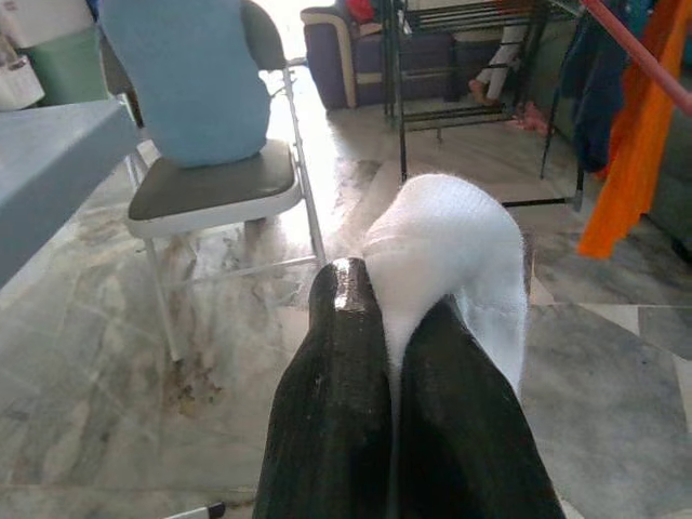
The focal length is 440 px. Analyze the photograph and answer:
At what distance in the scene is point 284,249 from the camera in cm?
135.2

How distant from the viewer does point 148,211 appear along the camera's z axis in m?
0.86

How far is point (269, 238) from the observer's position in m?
1.41

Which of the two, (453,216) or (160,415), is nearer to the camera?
(453,216)

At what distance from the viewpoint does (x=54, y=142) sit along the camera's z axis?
1.198 ft

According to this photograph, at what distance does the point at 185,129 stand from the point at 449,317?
100.4 centimetres

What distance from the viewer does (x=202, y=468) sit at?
0.85 m

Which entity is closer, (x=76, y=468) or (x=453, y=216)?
(x=453, y=216)

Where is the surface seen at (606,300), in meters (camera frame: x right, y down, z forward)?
(0.628, 0.098, 1.056)

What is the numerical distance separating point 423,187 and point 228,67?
0.97 m

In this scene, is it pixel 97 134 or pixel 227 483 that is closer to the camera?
pixel 97 134

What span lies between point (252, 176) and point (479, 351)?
91.4cm

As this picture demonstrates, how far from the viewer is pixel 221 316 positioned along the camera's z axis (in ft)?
3.81

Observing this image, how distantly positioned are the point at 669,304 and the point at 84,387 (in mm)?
1403

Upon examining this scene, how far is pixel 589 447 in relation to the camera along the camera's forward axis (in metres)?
0.81

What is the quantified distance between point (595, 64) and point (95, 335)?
1269mm

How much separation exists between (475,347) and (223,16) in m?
1.03

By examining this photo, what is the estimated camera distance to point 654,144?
84.0 centimetres

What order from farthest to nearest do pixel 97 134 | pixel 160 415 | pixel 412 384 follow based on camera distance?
pixel 160 415, pixel 97 134, pixel 412 384

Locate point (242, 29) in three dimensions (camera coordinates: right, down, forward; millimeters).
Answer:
(-229, -497, 933)

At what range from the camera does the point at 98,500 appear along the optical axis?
830 mm

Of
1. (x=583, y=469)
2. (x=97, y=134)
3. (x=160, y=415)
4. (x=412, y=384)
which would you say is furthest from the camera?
(x=160, y=415)

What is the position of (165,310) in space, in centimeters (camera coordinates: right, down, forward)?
(-43.6, 12.2, 103.5)
